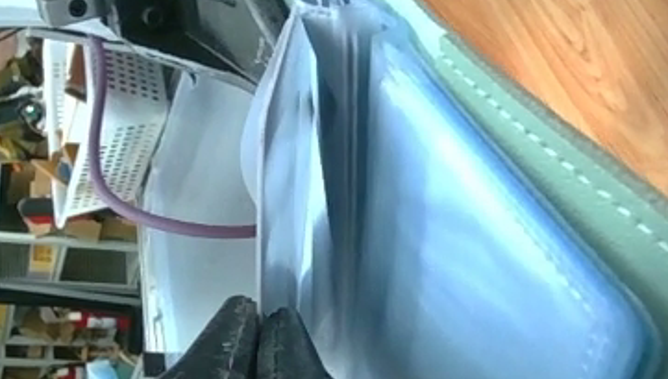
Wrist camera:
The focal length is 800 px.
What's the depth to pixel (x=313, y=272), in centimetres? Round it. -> 14 cm
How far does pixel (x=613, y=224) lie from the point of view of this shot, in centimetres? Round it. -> 11 cm
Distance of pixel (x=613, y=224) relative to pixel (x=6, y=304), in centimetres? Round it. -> 488 cm
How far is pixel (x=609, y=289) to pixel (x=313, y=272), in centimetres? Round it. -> 6 cm
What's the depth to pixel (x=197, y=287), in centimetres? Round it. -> 76 cm
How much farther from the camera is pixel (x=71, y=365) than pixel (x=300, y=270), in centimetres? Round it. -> 485 cm
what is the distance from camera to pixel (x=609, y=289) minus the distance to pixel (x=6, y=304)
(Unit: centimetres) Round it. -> -443 cm
